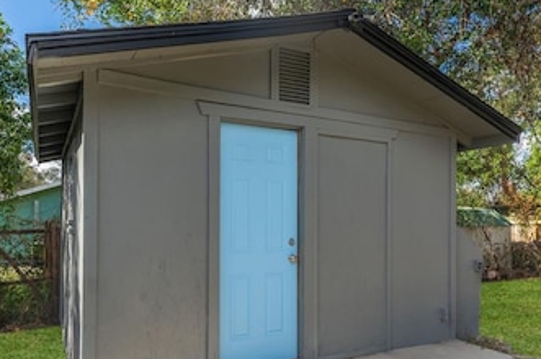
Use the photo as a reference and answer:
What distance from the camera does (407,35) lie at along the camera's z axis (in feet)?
28.6

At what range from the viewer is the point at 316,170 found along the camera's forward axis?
14.9 feet

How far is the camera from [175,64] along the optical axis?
392 cm

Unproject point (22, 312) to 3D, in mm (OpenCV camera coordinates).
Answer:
(-3439, 1855, 6685)

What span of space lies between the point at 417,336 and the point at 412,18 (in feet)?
19.0

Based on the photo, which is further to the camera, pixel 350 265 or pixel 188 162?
pixel 350 265

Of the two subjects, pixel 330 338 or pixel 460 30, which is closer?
pixel 330 338

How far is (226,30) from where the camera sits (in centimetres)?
380

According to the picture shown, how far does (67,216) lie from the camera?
5.40 meters

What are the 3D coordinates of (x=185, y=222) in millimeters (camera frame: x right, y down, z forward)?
(-663, 348, 3845)

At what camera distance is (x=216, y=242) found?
13.0 ft

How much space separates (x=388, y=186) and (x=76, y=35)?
3.16 metres

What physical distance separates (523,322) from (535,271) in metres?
6.44

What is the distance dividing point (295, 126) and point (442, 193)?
2014 mm

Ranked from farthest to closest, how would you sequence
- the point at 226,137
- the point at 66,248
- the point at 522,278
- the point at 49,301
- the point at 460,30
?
the point at 522,278, the point at 460,30, the point at 49,301, the point at 66,248, the point at 226,137

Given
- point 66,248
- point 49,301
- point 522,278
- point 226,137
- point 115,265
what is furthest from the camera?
point 522,278

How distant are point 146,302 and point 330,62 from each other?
2776 millimetres

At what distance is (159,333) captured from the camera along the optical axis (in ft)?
12.0

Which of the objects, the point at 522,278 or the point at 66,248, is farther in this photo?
the point at 522,278

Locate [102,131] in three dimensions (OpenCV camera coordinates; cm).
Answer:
(-119, -33, 356)

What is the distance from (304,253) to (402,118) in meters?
1.86

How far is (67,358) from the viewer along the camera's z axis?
4857mm

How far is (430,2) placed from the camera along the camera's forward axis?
8.77 meters
